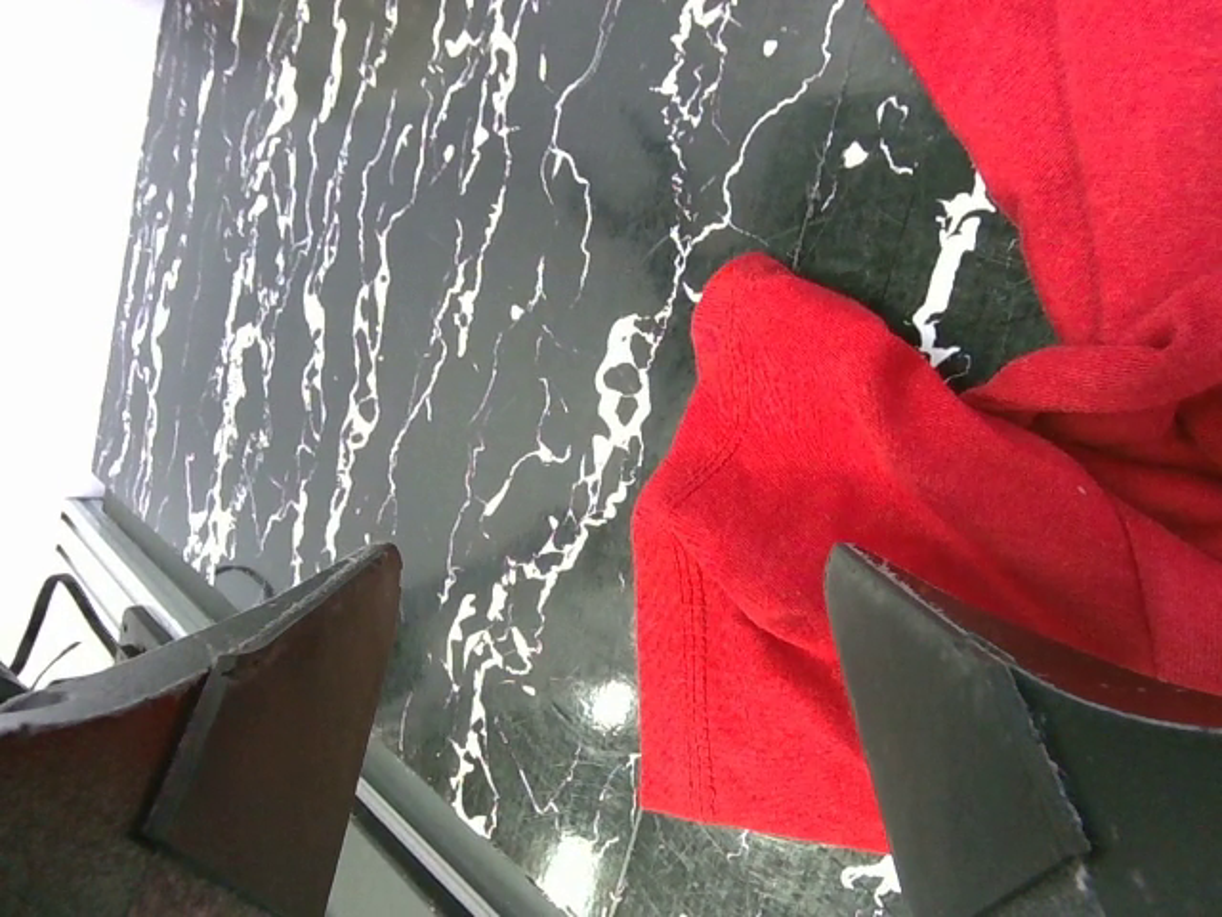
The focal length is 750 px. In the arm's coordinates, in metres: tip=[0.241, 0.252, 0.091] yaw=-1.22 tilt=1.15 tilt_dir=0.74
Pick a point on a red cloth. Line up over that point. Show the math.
Red cloth: pixel (1051, 495)
Going straight down, the gripper lands at: (745, 564)
Gap right in the image ≈ 0.071 m
Gap up in the image ≈ 0.011 m
Image right, in the arm's axes = (cos(yaw), sin(yaw)) = (cos(-1.22), sin(-1.22)) = (0.344, -0.939)
Image up, in the arm's axes = (-sin(yaw), cos(yaw)) = (0.939, 0.344)
Move = gap right × image right + gap up × image up = 0.071 × (0.344, -0.939) + 0.011 × (0.939, 0.344) = (0.035, -0.063) m
New position = tip + move = (0.241, 0.252) + (0.035, -0.063) = (0.276, 0.189) m
Length of the move = √(0.035² + (-0.063)²) = 0.072 m
Already lined up (within 0.02 m)? 0.072 ≥ 0.02, so no
